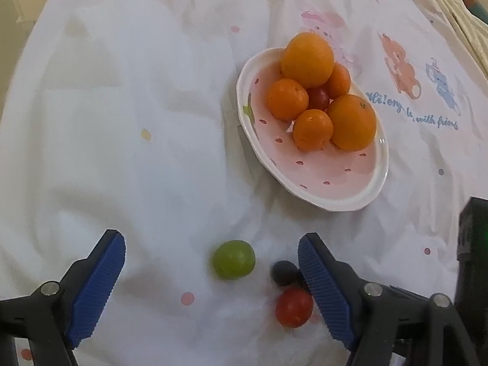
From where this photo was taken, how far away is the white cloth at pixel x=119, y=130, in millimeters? 194 millimeters or so.
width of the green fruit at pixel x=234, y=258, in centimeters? Roughly 3.2 centimeters.
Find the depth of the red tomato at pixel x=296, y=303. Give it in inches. Depth: 7.3 inches.
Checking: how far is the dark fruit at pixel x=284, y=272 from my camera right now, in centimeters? Estimated at 20.5 centimeters.
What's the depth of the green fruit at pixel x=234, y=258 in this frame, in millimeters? About 187 millimeters from the camera.
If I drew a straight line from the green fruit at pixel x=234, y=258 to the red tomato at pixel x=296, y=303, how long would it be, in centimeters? Roughly 6.6 centimeters in a straight line.
